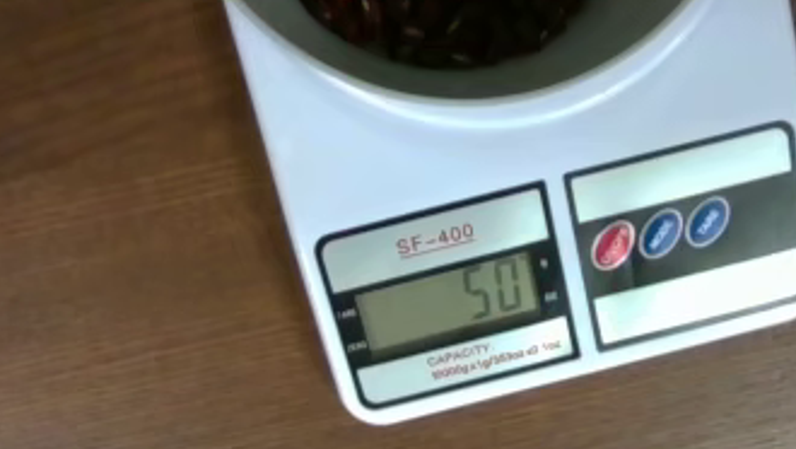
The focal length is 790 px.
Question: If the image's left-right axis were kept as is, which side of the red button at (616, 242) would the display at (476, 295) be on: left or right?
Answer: left

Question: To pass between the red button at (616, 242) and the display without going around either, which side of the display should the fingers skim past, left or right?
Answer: right

